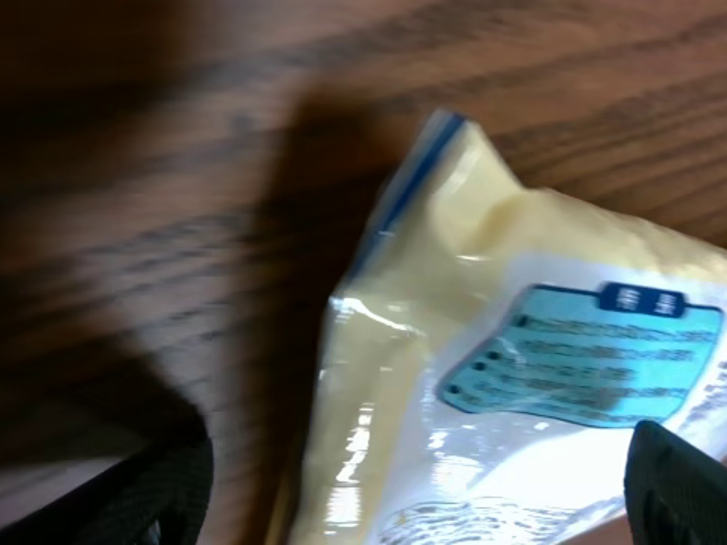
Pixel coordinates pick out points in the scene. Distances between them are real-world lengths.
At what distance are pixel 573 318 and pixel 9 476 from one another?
0.320ft

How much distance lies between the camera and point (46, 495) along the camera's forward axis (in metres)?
0.092

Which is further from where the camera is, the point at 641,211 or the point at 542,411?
the point at 641,211

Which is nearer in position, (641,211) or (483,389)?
(483,389)

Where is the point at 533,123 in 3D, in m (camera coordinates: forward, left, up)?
(0.098, -0.035, 0.031)

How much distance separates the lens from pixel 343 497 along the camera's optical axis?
3.66 inches

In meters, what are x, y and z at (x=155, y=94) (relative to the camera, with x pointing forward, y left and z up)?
(0.069, 0.028, 0.024)

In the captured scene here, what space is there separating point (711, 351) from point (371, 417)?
0.245ft

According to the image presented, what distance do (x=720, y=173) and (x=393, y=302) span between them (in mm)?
124

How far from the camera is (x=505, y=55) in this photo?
0.088m

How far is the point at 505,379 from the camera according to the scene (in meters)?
0.085

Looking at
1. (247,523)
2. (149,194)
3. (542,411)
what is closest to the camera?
(149,194)

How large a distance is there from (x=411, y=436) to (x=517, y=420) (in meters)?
0.022

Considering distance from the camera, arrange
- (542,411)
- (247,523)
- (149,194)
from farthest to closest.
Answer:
(247,523) → (542,411) → (149,194)

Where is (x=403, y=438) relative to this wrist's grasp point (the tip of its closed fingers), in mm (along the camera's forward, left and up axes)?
(-4, 0, 3)

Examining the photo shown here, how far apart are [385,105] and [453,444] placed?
0.066 metres

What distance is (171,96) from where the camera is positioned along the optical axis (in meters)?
0.070

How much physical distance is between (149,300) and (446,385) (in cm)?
5.1

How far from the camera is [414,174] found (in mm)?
66

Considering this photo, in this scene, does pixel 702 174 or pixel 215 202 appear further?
pixel 702 174

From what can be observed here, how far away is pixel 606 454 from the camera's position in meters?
0.113

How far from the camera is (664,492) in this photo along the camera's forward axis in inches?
3.00

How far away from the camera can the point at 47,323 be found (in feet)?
0.254

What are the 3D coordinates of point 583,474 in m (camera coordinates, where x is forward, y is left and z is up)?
(0.117, -0.055, -0.050)

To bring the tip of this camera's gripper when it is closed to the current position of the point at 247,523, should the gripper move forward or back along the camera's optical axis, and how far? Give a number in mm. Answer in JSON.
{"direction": "forward", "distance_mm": 24}

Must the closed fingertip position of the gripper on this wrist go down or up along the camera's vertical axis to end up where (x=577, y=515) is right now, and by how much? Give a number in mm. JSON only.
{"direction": "down", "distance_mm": 34}

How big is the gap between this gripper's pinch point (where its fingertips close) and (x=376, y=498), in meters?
0.013
